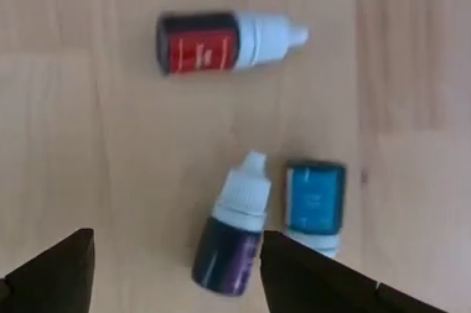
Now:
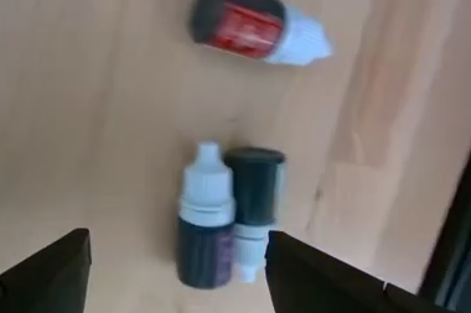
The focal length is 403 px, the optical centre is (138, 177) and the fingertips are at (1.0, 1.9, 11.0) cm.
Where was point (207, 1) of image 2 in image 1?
[159, 38]
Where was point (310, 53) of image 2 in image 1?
[283, 45]
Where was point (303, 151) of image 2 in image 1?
[328, 136]
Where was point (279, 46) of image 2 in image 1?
[239, 53]
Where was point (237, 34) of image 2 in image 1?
[193, 57]
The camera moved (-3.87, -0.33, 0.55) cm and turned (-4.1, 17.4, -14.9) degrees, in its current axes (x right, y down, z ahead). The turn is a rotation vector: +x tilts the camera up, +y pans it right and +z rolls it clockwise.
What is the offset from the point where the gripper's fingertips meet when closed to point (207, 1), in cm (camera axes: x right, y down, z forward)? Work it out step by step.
Match in image 1: (159, 38)
Lens distortion: small
Corrected for the turn = (159, 38) rotated by (4.1, -17.4, 14.9) degrees = (76, -3)
Shift in x = 76 - 207 = -131 px
Pixels from centre = 76 - 138 = -62 px
Depth = (focal length · move right - pixels from centre · move ahead) / shift = (403 · (-3.87) - (-62) · 0.55) / (-131) = (-1559.61 - (-34.1)) / (-131) = -1525.51 / (-131) = 11.6 cm
Right of the camera = (x - centre x) · depth / focal length = (207 - 138) · 11.6 / 403 = 2.0 cm
Down from the camera = (y - centre y) · depth / focal length = (1 - 177) · 11.6 / 403 = -5.1 cm
From the fingertips = (right, down, depth) - fingertips = (2.0, -5.1, 11.6) - (1.0, 1.9, 11.0) = (1.0, -7.0, 0.6) cm
Between the fingers? no
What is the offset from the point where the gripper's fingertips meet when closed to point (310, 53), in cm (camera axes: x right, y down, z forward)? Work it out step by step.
Match in image 1: (283, 45)
Lens distortion: small
Corrected for the turn = (283, 45) rotated by (4.1, -17.4, 14.9) degrees = (188, 48)
Shift in x = 188 - 310 = -122 px
Pixels from centre = 188 - 138 = 50 px
Depth = (focal length · move right - pixels from centre · move ahead) / shift = (403 · (-3.87) - 50 · 0.55) / (-122) = (-1559.61 - 27.5) / (-122) = -1587.11 / (-122) = 13.0 cm
Right of the camera = (x - centre x) · depth / focal length = (310 - 138) · 13.0 / 403 = 5.5 cm
Down from the camera = (y - centre y) · depth / focal length = (53 - 177) · 13.0 / 403 = -4.0 cm
From the fingertips = (right, down, depth) - fingertips = (5.5, -4.0, 13.0) - (1.0, 1.9, 11.0) = (4.5, -5.9, 2.0) cm
Between the fingers? no
